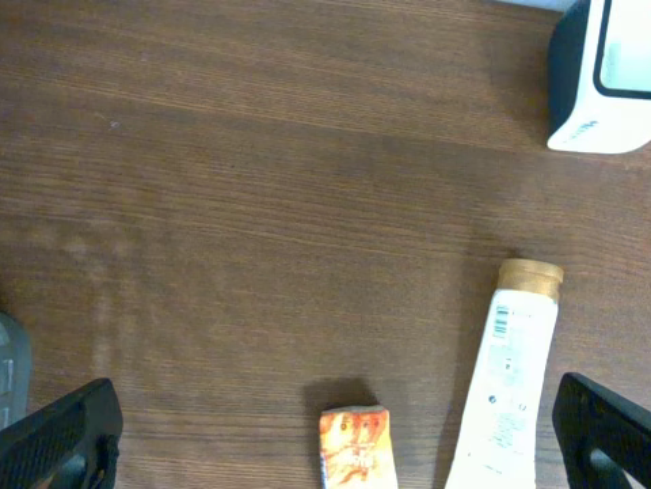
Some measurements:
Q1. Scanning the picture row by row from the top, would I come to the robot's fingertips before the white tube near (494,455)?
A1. Yes.

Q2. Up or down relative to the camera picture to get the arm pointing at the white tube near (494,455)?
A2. Down.

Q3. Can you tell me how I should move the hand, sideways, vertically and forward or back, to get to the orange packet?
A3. Right: 1.4 cm; down: 22.0 cm; forward: 15.0 cm.

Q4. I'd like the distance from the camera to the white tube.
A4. Roughly 34.2 cm.

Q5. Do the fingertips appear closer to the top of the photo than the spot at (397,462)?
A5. Yes.

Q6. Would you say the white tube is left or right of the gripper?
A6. Right.

